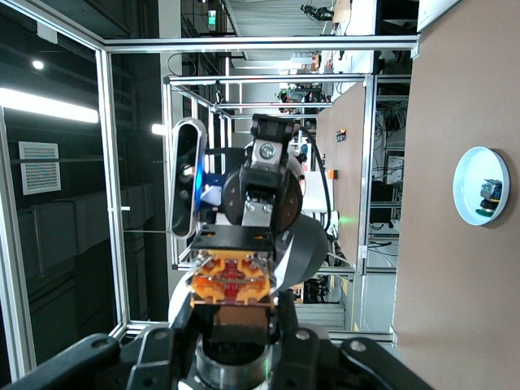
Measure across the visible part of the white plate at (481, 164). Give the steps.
Physical span ≈ 17.9 cm
Edges: (481, 147), (481, 224)
Apparent span = 224 − 147 = 77 px
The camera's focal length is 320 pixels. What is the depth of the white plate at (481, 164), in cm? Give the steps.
Depth = focal length × physical span ÷ apparent span = 320 × 17.9 ÷ 77 = 74.4 cm
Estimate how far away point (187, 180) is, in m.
0.288
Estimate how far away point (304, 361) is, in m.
0.100
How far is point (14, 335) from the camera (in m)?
0.797
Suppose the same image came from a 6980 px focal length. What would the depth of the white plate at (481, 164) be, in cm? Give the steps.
Depth = focal length × physical span ÷ apparent span = 6980 × 17.9 ÷ 77 = 1622.6 cm
